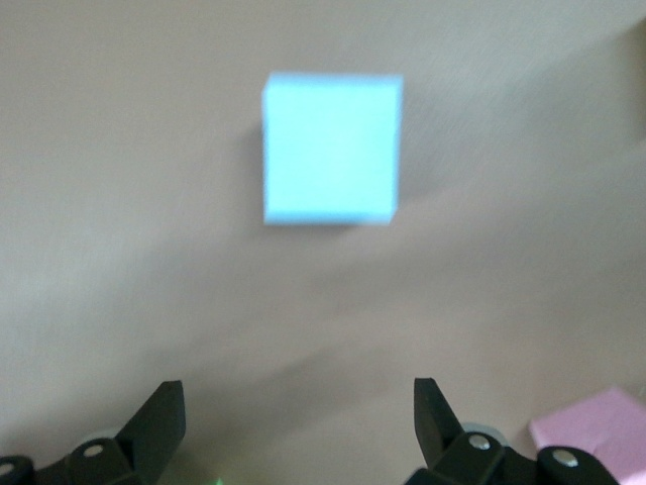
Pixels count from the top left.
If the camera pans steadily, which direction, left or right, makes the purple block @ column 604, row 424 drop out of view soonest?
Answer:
left
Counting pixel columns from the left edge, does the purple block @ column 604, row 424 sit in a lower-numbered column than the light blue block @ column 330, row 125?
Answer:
no
